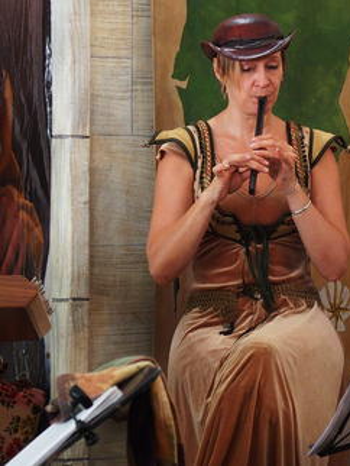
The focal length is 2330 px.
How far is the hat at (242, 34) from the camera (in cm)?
550.0
